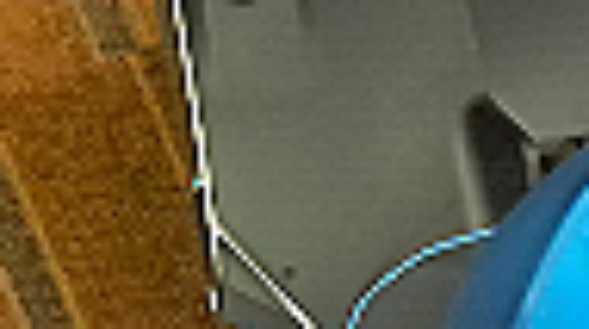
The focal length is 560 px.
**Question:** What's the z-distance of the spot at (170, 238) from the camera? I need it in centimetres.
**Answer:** Looking through the camera, the spot at (170, 238) is about 70.9 cm away.

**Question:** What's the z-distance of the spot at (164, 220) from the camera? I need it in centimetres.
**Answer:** Looking through the camera, the spot at (164, 220) is about 70.9 cm away.

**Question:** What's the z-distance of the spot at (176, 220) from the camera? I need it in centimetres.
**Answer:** Looking through the camera, the spot at (176, 220) is about 71.0 cm away.

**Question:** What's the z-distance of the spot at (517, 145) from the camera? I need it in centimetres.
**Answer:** Looking through the camera, the spot at (517, 145) is about 41.1 cm away.

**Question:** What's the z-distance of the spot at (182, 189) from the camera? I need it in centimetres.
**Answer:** Looking through the camera, the spot at (182, 189) is about 71.6 cm away.

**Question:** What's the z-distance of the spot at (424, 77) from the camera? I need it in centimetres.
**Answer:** Looking through the camera, the spot at (424, 77) is about 41.4 cm away.

